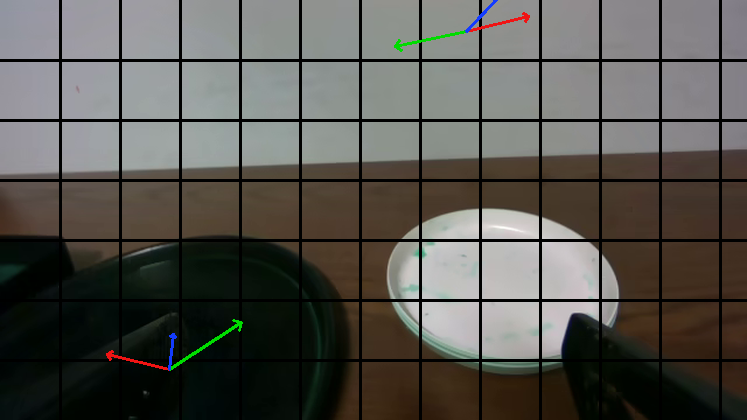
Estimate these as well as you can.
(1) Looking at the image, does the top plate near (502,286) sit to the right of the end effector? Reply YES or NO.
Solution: YES
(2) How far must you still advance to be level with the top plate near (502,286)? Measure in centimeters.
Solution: about 19.9 cm
